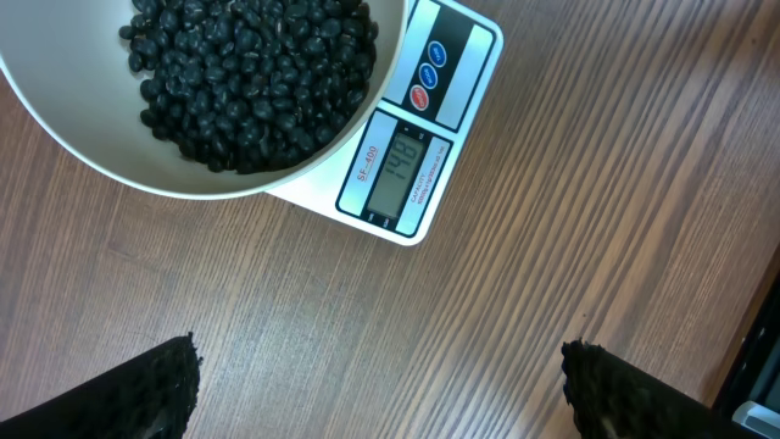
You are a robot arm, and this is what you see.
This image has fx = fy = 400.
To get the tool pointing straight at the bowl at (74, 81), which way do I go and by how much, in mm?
left 146 mm, up 51 mm
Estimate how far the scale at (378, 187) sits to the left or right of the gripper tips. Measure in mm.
left 7 mm
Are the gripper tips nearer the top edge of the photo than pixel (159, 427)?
yes
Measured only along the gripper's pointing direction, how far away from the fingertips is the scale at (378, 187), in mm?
approximately 165 mm
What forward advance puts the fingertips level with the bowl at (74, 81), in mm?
approximately 121 mm
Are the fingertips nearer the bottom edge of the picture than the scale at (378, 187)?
yes
